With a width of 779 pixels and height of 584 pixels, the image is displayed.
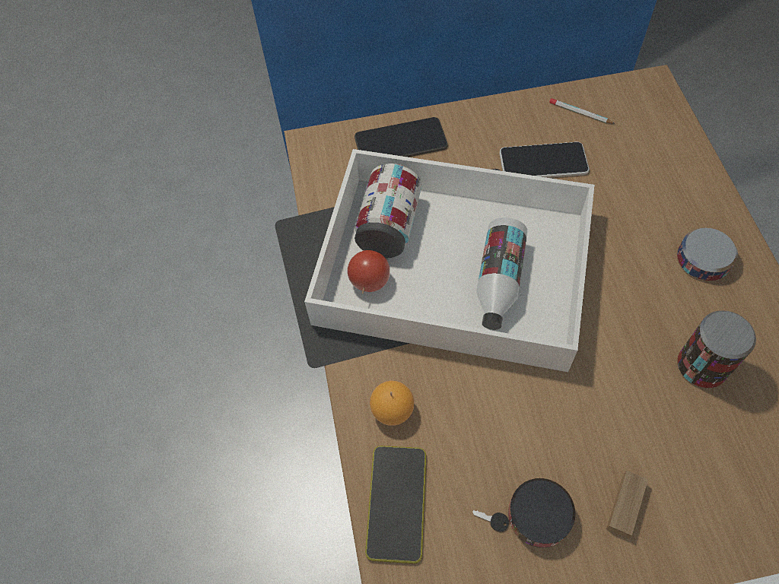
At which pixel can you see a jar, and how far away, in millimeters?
(388, 210), 1146 millimeters

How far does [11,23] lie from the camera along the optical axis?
102.08 inches

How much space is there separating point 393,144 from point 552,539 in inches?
28.57

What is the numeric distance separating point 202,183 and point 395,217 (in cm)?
121.9

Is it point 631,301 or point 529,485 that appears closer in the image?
point 529,485

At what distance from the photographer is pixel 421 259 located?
3.939 feet

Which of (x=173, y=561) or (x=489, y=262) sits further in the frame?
(x=173, y=561)

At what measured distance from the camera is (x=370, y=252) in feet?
3.732

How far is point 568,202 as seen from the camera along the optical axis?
1216 millimetres

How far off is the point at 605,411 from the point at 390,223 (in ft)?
1.401

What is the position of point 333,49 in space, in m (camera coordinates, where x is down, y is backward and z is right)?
(-0.454, -1.368, -0.104)

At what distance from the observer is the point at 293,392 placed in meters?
1.852

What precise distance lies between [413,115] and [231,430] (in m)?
0.914

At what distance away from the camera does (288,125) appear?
1.513 meters

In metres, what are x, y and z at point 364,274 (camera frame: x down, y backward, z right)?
(-0.026, -1.122, -0.039)

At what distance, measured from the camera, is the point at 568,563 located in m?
0.960

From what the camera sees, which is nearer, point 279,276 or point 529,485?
point 529,485

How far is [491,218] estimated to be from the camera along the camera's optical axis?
123.7 cm
